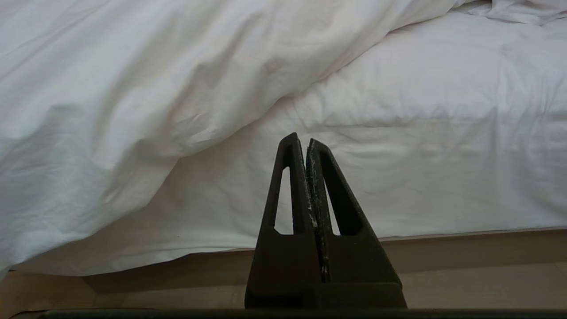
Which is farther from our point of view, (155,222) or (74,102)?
(155,222)

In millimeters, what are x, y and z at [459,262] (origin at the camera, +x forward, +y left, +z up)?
(717, -442, -257)

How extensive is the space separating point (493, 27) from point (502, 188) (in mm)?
285

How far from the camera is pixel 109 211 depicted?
246mm

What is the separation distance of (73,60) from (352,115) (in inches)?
11.32

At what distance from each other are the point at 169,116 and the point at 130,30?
7.9 cm

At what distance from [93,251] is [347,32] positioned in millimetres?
466

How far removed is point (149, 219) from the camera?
1.428ft

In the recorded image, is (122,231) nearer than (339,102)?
No

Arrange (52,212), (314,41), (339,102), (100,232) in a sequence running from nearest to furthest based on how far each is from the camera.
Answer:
(52,212), (314,41), (339,102), (100,232)

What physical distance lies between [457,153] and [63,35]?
1.481 ft

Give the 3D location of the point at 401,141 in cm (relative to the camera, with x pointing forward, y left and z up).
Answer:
(37.9, -15.6, 2.6)

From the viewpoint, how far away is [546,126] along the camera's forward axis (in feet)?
1.225

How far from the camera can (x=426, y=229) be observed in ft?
1.551

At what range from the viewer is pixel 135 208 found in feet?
0.881

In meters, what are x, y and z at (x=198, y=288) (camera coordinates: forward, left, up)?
(0.698, 0.209, -0.311)

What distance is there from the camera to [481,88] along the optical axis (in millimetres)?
369

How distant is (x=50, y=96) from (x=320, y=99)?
0.264 m

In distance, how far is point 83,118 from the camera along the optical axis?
213 millimetres

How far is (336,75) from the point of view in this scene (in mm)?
370

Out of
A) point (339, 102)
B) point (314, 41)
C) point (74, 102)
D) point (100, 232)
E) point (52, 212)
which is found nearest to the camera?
point (74, 102)

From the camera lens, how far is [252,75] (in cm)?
28.0

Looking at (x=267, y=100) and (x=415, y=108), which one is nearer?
(x=267, y=100)
